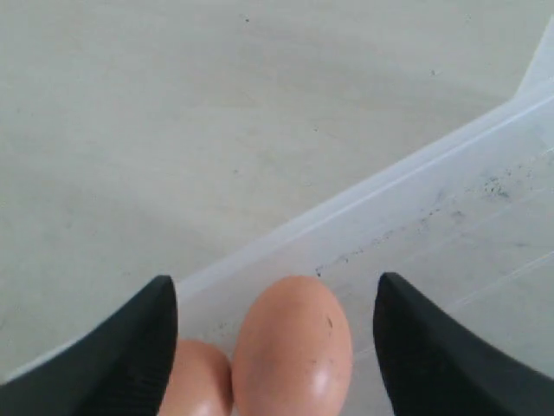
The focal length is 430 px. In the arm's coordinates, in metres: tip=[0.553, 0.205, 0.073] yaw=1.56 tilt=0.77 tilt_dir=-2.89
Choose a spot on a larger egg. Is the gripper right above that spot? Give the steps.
Larger egg: at (293, 347)
Going straight down, the gripper lands at: (291, 313)
Offset right in the picture ≈ 0.001 m
Offset up in the picture ≈ -0.011 m
Picture right, in the arm's axes = (cos(yaw), sin(yaw)) = (cos(1.56), sin(1.56)) = (0.011, 1.000)
Picture up, in the arm's axes = (-sin(yaw), cos(yaw)) = (-1.000, 0.011)
Move = offset right × picture right + offset up × picture up = 0.001 × (0.011, 1.000) + (-0.011) × (-1.000, 0.011) = (0.011, 0.001) m
New position = tip + move = (0.553, 0.205) + (0.011, 0.001) = (0.564, 0.206) m
Distance to move = √(0.011² + 0.001²) = 0.011 m
Lined up (within 0.02 m)? 0.011 < 0.02, so yes
